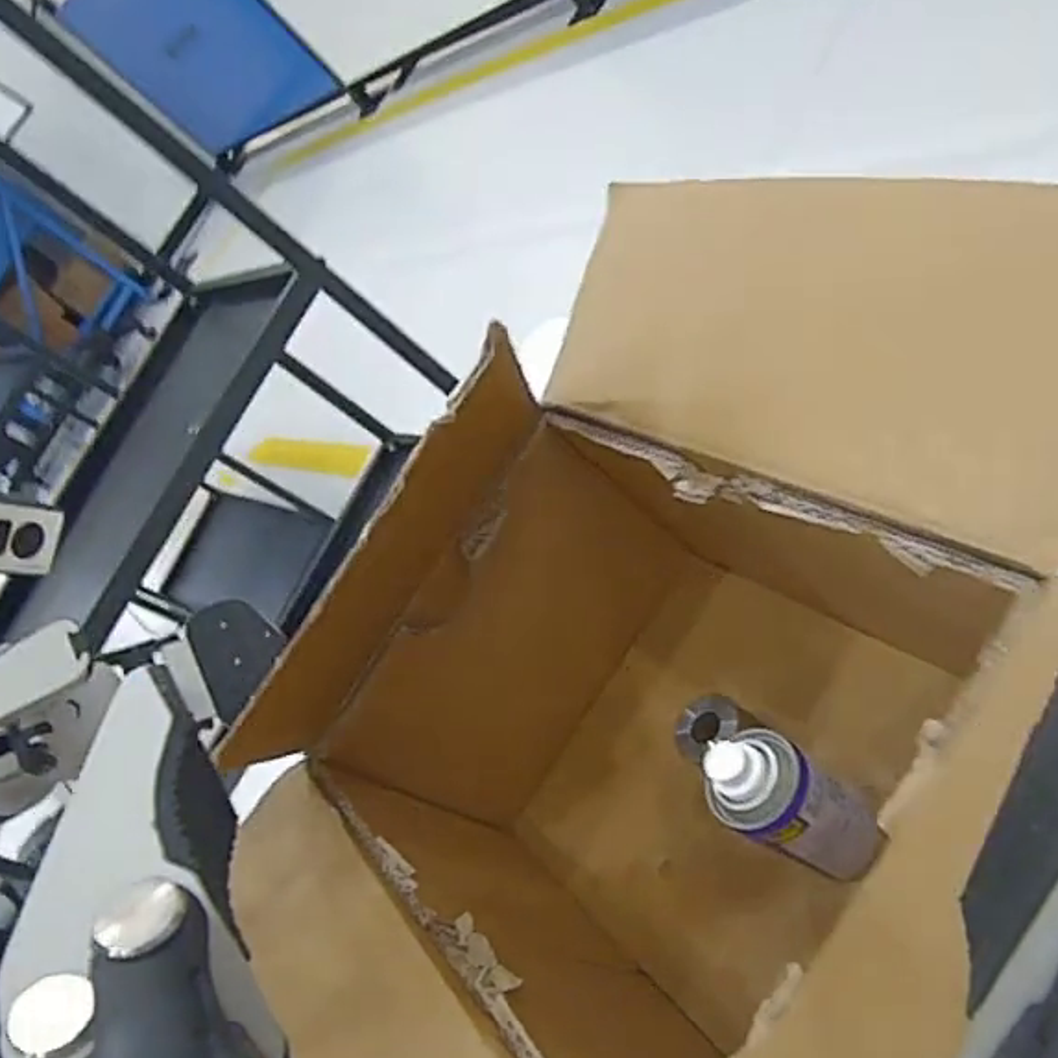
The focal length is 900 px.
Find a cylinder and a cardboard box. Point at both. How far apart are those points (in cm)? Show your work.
Cylinder: at (763, 783), depth ≈ 36.5 cm
Cardboard box: at (804, 473), depth ≈ 35.1 cm
Offset across the image ≈ 12.5 cm
Depth offset = 36.5 − 35.1 = 1.4 cm
Straight-line distance = √(offset across the image² + depth offset²) = √(12.5² + 1.4²) = 12.6 cm
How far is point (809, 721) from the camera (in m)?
0.480
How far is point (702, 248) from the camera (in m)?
0.419
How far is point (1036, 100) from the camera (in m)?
1.426
